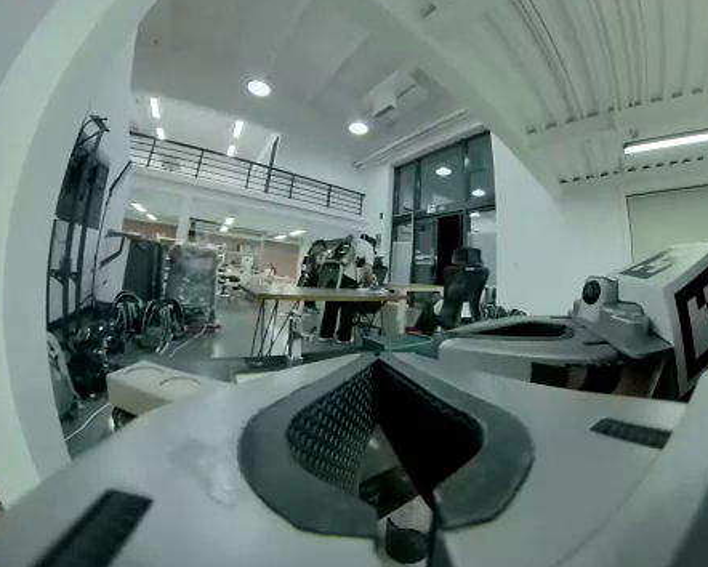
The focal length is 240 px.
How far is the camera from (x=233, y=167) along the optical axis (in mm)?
5787

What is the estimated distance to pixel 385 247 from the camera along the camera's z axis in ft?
23.374

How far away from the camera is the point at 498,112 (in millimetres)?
1563

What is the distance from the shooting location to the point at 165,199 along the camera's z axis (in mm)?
5000

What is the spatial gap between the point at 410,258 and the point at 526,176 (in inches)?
144.01

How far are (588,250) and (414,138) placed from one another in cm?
493.1

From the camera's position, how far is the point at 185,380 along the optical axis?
45.1 cm

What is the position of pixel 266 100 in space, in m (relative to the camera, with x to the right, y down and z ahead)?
(-2.486, -4.845, 5.170)

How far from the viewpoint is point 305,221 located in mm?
6927

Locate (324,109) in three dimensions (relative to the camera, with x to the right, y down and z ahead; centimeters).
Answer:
(-90.9, -480.1, 561.0)

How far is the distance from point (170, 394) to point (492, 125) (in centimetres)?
272.6

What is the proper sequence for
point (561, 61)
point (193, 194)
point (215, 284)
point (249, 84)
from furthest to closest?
point (193, 194)
point (249, 84)
point (215, 284)
point (561, 61)

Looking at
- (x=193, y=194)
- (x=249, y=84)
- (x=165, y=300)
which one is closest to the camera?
(x=165, y=300)

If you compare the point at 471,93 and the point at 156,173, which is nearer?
the point at 471,93

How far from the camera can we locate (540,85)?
1.281 meters

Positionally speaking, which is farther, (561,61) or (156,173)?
(156,173)

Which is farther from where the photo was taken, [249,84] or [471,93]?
[249,84]

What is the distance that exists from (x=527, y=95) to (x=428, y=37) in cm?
122.6

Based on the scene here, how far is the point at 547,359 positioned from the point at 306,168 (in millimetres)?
7606

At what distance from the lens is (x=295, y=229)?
704.9 cm

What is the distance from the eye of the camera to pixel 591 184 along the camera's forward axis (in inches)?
105.69

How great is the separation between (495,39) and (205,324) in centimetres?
406.2

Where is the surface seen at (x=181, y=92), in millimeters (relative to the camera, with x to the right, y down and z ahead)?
(-4613, -4658, 4269)
